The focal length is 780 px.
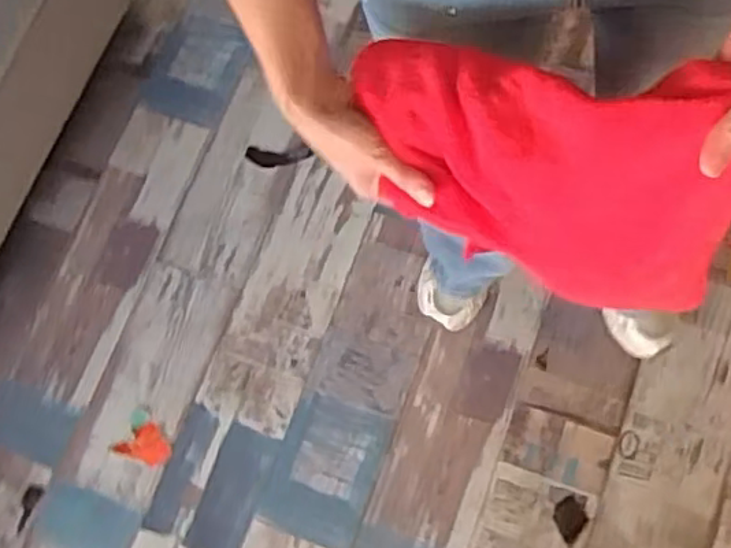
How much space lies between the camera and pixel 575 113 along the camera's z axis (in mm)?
497

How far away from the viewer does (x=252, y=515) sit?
3.984 ft

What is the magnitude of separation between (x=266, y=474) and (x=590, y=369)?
0.537 meters

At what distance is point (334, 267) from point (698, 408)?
618 mm

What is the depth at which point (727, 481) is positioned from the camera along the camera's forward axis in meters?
1.159

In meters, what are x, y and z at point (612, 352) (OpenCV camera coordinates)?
(0.393, 0.125, 1.231)

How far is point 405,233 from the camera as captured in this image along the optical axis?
1318mm

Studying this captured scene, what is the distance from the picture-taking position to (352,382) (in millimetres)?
1259

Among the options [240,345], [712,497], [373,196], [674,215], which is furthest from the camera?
[240,345]

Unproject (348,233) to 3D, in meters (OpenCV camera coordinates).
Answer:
(-0.029, -0.070, 1.327)

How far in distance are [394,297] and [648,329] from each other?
0.401 meters

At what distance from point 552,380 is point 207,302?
1.895 ft

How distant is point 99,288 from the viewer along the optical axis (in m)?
1.337

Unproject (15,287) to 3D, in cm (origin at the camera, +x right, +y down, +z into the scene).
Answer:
(-58.2, 2.1, 131.5)

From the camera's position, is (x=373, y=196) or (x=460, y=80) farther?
(x=373, y=196)

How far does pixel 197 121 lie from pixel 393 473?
27.57 inches

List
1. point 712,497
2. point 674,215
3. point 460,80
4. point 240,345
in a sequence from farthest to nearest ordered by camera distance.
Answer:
point 240,345, point 712,497, point 460,80, point 674,215

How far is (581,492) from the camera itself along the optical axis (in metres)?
1.180

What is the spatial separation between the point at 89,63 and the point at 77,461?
0.670 meters

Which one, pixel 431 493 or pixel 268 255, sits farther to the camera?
pixel 268 255

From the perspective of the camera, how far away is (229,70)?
1403 millimetres

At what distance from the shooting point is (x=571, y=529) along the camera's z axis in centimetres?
116.4
